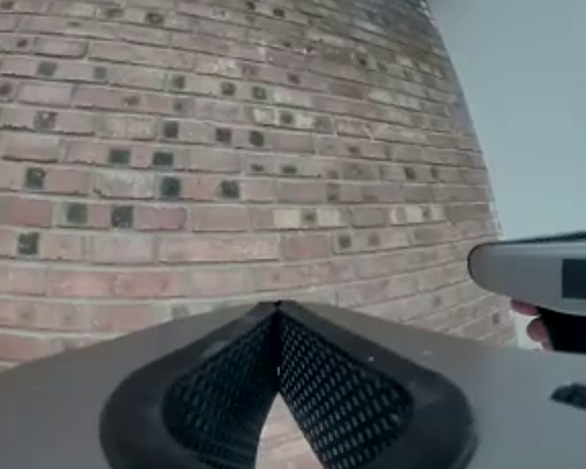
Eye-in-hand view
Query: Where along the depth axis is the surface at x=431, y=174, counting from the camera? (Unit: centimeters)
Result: 86.1 cm
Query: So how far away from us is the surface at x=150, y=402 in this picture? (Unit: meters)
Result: 0.059 m
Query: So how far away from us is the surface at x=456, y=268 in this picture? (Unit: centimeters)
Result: 84.7 cm
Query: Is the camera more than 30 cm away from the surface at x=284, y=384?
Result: no
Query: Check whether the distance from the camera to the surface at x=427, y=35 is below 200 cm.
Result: yes
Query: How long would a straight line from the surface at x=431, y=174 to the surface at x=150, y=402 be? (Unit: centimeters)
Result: 93.6 cm
